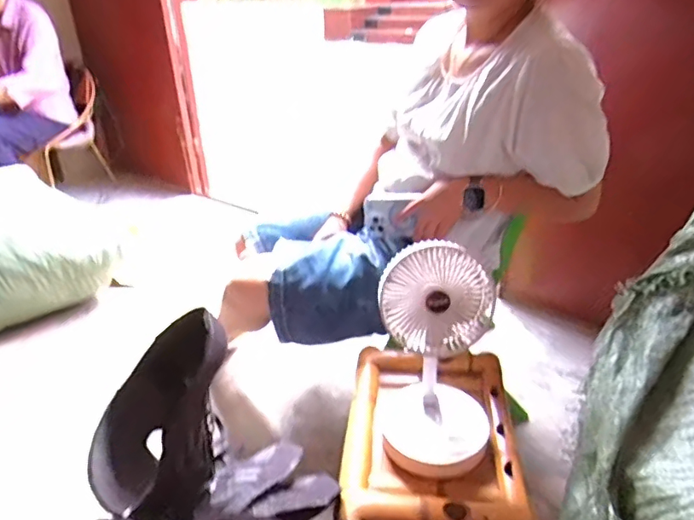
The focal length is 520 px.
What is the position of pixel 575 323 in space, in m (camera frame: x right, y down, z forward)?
(0.676, 0.188, 1.555)

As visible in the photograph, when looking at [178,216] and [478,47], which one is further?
[178,216]

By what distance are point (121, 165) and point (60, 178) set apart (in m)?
0.29

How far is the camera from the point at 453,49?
3.305 ft

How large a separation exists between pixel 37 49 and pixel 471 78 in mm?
1918

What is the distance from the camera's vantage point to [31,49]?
2.07 m

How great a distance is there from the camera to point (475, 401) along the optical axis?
2.838 ft

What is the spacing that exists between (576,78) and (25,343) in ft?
5.09

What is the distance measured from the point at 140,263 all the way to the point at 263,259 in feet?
3.04

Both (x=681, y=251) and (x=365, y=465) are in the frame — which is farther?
(x=365, y=465)

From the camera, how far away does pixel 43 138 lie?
2.22 meters

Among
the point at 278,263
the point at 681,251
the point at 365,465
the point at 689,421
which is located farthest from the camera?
the point at 278,263

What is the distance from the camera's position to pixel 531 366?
1.37 metres

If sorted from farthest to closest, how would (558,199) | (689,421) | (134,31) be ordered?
1. (134,31)
2. (558,199)
3. (689,421)

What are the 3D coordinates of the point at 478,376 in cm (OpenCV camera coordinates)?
(23.8, 21.0, 94.6)

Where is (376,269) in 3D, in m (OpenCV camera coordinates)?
(0.057, 0.019, 1.018)

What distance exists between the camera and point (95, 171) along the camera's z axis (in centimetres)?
262.1

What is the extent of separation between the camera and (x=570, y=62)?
0.83 metres

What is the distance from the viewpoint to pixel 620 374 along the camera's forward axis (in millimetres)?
645

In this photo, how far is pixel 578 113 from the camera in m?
0.88

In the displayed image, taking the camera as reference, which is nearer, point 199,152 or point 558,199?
point 558,199

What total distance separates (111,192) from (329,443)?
2.08 meters

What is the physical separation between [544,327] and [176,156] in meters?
1.83
